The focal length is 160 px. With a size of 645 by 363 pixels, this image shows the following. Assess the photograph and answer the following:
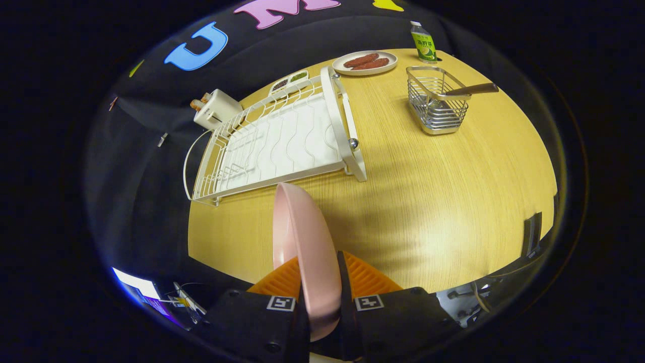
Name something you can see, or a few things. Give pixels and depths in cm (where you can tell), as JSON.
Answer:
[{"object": "small bottle", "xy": [423, 43]}, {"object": "white dish rack", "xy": [282, 146], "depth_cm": 33.5}, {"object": "pink plate", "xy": [302, 252]}, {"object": "two-part dish", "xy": [288, 81], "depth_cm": 43.7}, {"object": "wire basket", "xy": [437, 104]}, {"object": "white toaster", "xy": [217, 108], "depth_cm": 36.3}]

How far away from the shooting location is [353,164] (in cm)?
17.8

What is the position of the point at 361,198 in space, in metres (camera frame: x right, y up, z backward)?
(0.051, -0.018, -0.240)

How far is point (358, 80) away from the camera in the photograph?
34.2 cm

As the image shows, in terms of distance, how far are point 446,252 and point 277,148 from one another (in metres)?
0.376

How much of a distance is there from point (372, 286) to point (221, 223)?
41.3 centimetres

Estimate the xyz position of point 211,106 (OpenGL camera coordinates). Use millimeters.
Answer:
(-345, 282, -343)

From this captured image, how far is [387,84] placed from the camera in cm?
30.2

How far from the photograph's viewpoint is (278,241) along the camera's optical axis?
0.227 m

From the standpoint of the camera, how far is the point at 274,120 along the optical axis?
37.8 cm

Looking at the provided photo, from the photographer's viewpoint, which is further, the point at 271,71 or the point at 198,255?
the point at 271,71

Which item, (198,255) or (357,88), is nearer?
(357,88)

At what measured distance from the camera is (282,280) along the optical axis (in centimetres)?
9.0

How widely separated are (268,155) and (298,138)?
0.081 metres

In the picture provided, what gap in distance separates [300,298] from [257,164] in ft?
1.115

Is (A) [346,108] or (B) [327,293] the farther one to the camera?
(A) [346,108]

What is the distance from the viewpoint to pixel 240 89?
56.4 cm

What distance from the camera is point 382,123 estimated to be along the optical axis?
0.898 feet
